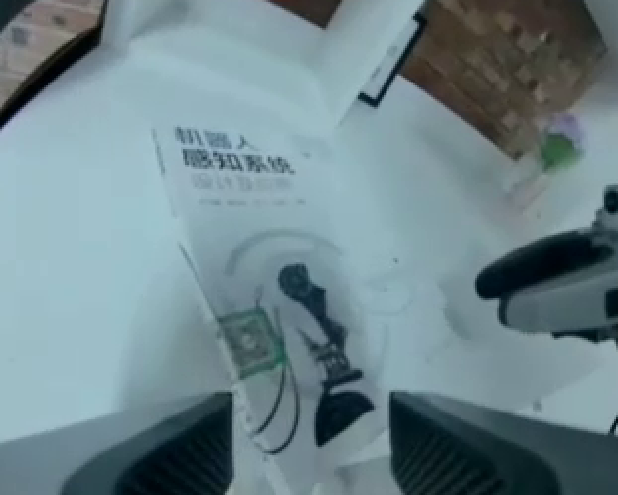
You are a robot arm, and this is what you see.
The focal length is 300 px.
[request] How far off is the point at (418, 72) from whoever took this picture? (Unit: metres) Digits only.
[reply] 0.622
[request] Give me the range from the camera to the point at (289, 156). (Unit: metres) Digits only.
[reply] 0.257
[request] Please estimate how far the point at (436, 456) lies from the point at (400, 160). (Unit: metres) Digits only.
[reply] 0.444
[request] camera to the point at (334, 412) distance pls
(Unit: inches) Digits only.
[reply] 5.2
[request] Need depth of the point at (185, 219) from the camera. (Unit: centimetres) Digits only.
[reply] 16.0
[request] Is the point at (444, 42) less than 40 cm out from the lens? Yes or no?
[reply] no
